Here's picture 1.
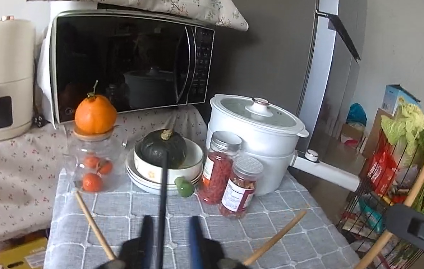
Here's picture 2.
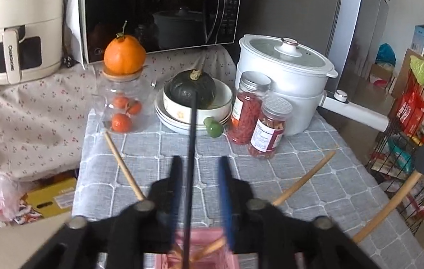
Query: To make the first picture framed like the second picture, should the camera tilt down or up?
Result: Down.
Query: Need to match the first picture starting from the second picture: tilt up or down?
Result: Up.
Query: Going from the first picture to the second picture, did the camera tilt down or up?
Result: Down.
